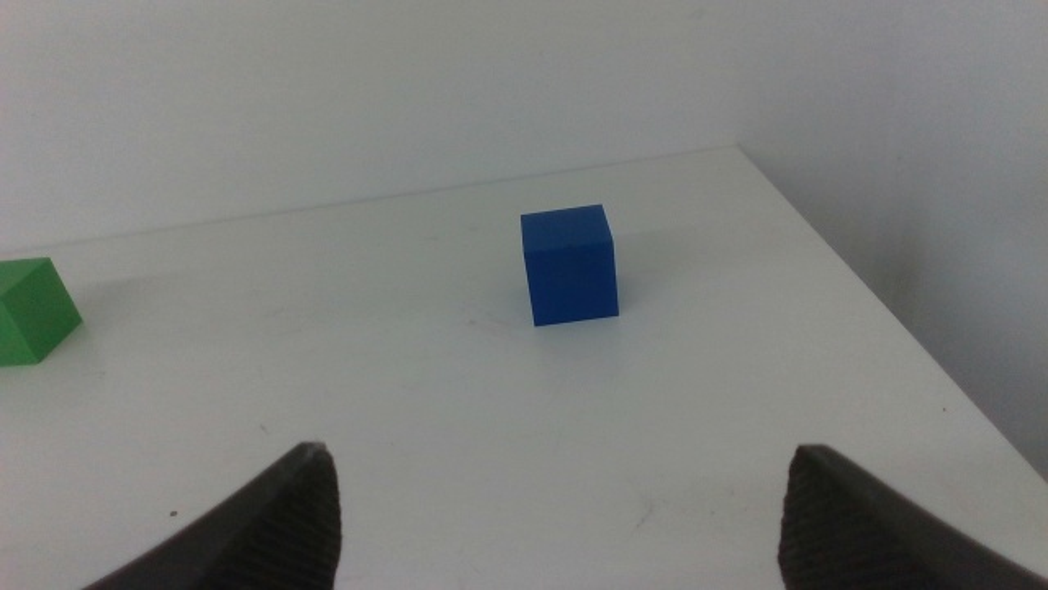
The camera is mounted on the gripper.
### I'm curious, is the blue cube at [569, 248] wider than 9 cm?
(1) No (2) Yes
(1) No

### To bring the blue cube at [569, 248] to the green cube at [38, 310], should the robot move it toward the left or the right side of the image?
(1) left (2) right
(1) left

